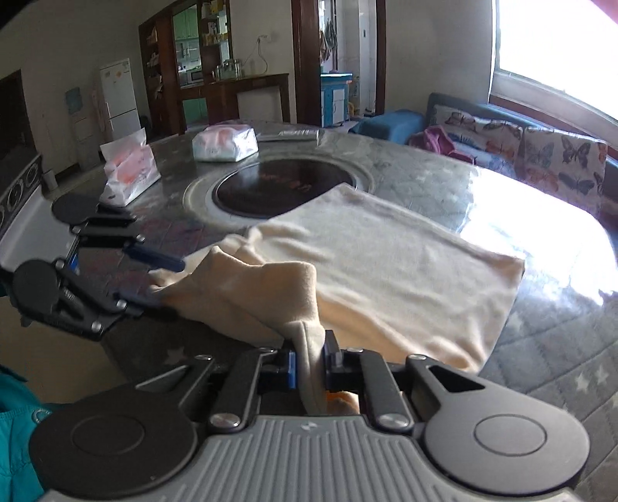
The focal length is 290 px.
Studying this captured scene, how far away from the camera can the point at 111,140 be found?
3.012m

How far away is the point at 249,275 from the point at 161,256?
0.117 metres

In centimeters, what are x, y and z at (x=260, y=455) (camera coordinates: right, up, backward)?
(-0.9, -3.5, -4.5)

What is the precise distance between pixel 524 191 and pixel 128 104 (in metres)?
4.454

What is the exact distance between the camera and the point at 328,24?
2.833 m

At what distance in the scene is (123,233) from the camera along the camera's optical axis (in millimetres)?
214

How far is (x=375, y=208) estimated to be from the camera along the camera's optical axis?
37.0cm

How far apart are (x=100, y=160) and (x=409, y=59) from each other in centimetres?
414.6

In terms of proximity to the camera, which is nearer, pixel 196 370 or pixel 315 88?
pixel 196 370

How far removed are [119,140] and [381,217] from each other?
1.858 feet

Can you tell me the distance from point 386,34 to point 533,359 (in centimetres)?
225.2

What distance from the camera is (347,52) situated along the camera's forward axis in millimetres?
3378

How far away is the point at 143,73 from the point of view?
3214 millimetres

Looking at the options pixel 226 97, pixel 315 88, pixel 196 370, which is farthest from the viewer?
pixel 315 88

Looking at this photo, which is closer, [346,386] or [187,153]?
[346,386]

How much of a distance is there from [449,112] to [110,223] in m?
1.901

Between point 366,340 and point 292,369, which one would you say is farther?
point 366,340

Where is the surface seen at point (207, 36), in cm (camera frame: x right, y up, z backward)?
(-120.4, 274.4, -242.3)

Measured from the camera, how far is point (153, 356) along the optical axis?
0.213 metres

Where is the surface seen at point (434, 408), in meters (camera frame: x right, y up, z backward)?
(0.032, -0.036, -0.061)

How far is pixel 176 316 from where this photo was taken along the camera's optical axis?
0.742 feet

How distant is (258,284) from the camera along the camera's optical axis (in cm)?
16.5

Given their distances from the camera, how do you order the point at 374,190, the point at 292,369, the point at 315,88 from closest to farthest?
the point at 292,369 → the point at 374,190 → the point at 315,88
